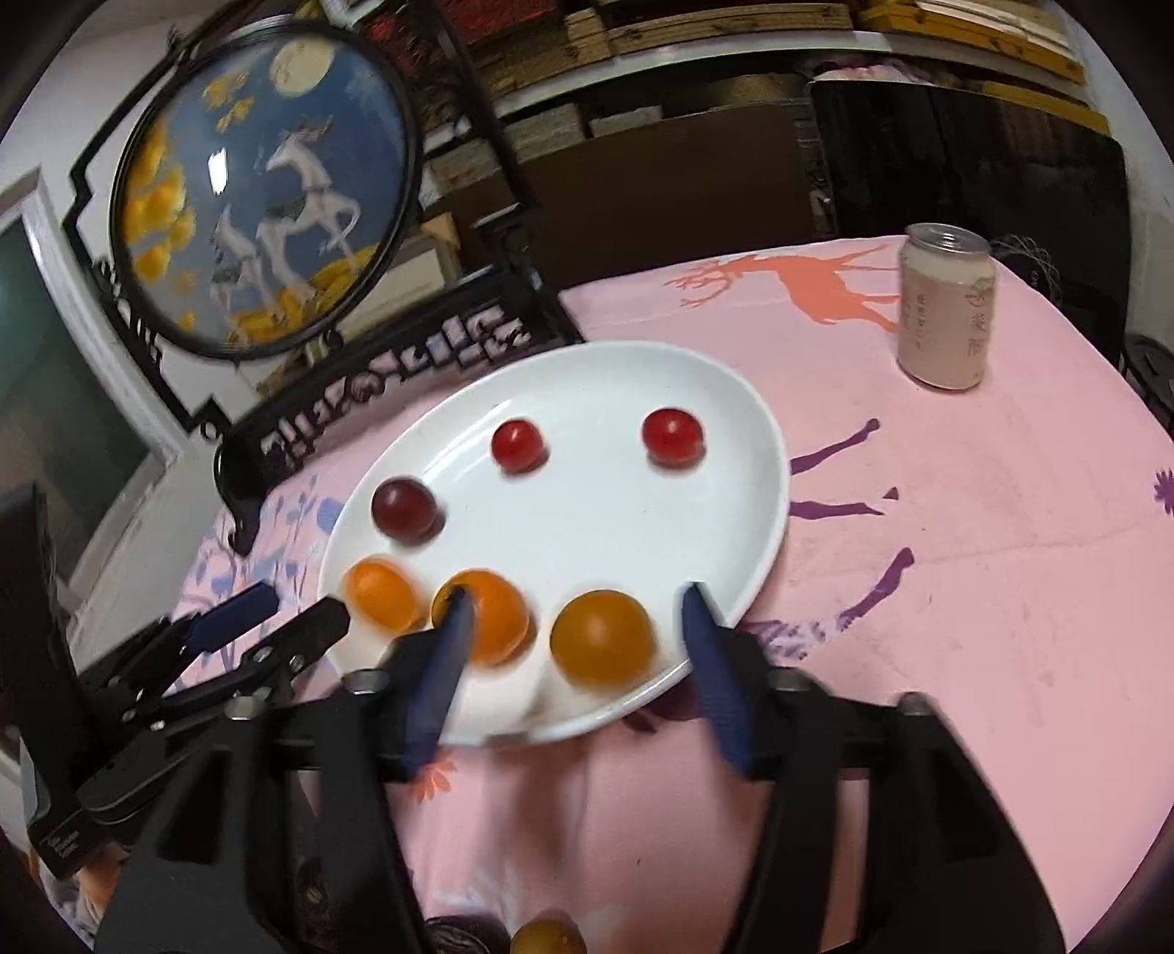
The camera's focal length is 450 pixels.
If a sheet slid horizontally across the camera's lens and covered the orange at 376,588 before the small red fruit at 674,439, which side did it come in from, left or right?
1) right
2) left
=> 2
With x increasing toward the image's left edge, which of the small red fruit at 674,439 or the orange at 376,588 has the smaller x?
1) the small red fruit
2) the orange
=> 1
